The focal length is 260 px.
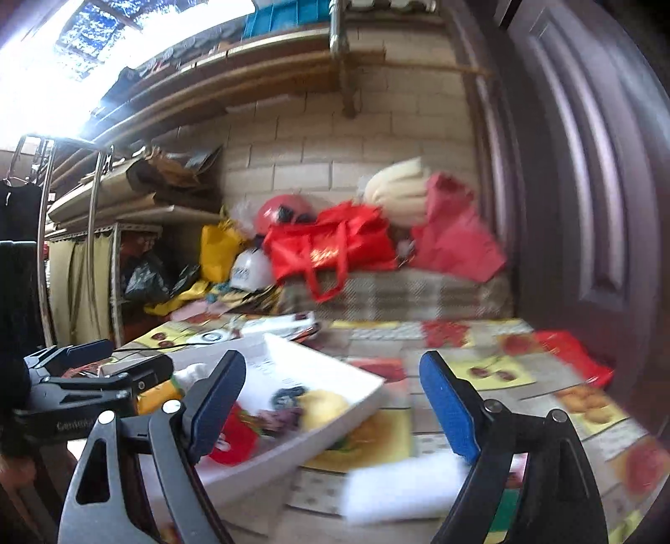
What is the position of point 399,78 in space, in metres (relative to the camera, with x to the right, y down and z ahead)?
(0.338, -1.031, 0.962)

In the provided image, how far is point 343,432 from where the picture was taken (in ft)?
0.775

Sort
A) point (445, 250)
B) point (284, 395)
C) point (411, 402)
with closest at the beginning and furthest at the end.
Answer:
point (284, 395) < point (411, 402) < point (445, 250)

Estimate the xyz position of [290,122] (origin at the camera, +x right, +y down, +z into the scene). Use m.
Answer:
(-0.205, -0.779, 1.071)

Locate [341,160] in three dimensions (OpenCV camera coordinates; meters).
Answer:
(0.038, -0.544, 1.062)

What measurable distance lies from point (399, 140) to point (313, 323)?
948 mm

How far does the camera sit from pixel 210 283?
3.158 ft

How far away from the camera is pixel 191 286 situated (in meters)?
0.927

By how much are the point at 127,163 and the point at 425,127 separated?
4.081ft

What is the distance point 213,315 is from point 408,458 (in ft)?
2.075

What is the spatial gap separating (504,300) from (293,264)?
2.117 feet

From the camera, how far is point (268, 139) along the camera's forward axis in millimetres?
1096

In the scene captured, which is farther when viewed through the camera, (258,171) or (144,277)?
(258,171)

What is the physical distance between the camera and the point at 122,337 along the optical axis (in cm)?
83.2

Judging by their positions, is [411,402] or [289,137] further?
[289,137]

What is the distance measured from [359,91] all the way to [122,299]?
1452 millimetres

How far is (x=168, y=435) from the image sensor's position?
0.177 feet

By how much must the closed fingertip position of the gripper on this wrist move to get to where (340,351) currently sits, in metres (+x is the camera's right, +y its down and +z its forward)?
(0.015, 0.095, 0.358)

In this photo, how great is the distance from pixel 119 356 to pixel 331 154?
1.089 m

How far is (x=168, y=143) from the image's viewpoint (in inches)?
46.52

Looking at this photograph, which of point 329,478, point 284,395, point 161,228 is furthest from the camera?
point 161,228

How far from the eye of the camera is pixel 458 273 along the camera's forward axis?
68.0 centimetres

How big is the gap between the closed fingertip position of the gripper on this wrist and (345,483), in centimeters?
14.2

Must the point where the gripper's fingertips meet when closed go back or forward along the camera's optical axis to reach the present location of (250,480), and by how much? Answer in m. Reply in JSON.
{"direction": "forward", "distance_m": 0.021}

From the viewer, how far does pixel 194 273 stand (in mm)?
927

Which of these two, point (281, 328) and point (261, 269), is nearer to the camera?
point (281, 328)

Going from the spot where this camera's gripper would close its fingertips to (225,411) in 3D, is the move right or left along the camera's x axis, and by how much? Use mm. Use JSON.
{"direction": "left", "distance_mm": 42}
